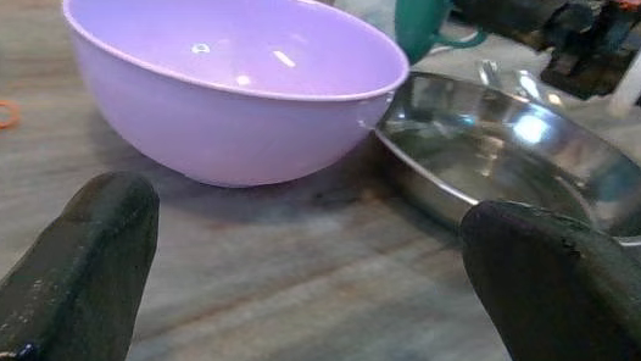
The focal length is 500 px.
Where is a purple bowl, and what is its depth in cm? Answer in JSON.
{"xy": [237, 70], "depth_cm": 26.2}
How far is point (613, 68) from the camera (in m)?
0.263
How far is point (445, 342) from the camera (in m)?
0.169
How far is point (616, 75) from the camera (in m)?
0.263
